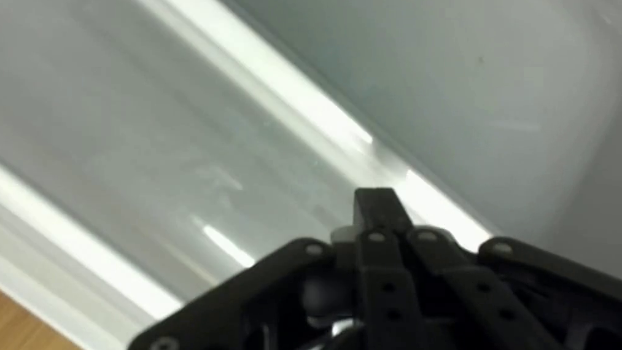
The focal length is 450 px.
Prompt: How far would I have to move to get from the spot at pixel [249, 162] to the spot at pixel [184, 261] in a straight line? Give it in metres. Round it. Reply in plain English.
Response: 0.08 m

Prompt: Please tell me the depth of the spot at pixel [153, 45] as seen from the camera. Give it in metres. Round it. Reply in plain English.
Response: Approximately 0.30 m.

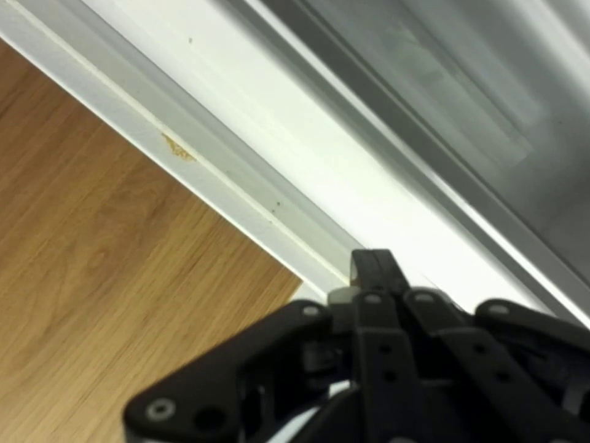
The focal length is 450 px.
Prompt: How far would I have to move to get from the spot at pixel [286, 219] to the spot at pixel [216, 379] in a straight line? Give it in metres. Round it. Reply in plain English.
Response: 0.16 m

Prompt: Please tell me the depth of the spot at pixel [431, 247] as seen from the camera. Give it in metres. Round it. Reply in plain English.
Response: Approximately 0.21 m.

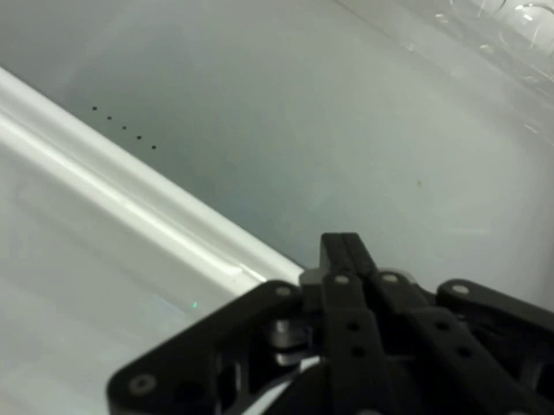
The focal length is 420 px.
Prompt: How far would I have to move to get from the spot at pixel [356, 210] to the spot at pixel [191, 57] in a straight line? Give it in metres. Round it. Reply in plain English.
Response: 0.19 m

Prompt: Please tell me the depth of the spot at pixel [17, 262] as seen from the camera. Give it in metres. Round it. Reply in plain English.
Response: Approximately 0.28 m.

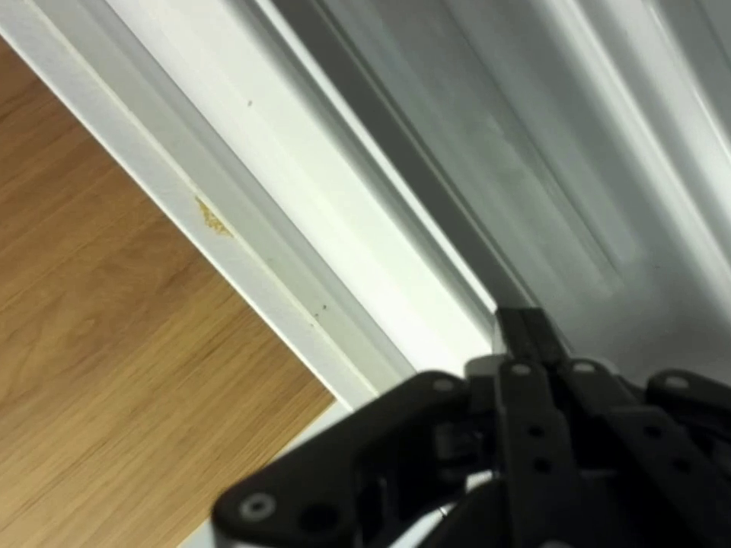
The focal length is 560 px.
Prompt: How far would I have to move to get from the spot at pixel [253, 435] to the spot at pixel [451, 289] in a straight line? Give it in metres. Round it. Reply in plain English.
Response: 0.26 m

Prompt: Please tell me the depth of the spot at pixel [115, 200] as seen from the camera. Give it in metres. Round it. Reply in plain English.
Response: Approximately 0.37 m.

